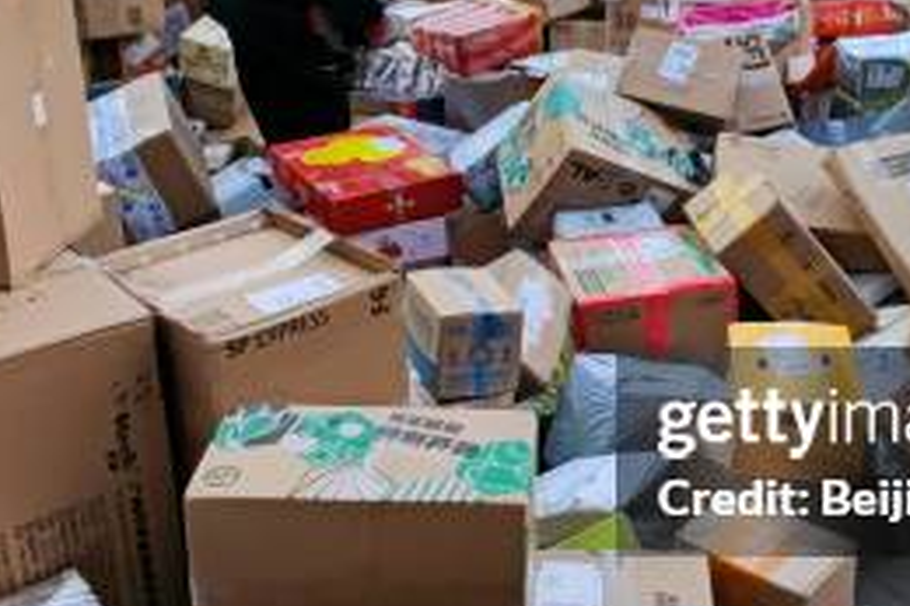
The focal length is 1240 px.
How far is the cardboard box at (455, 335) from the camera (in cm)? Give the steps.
Edges: (462, 266), (462, 403)
True size ≈ 28.2 cm
Size in the image = 403 − 266 = 137 px
Depth = focal length × true size ÷ size in the image = 1240 × 28.2 ÷ 137 = 255.2 cm
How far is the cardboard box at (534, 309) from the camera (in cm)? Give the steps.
Edges: (511, 250), (552, 393)
True size ≈ 33.6 cm
Size in the image = √((552 − 511)² + (393 − 250)²) = 149 px
Depth = focal length × true size ÷ size in the image = 1240 × 33.6 ÷ 149 = 279.6 cm
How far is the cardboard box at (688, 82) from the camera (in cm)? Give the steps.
Edges: (622, 58), (740, 87)
True size ≈ 35.7 cm
Size in the image = √((740 − 622)² + (87 − 58)²) = 122 px
Depth = focal length × true size ÷ size in the image = 1240 × 35.7 ÷ 122 = 362.9 cm
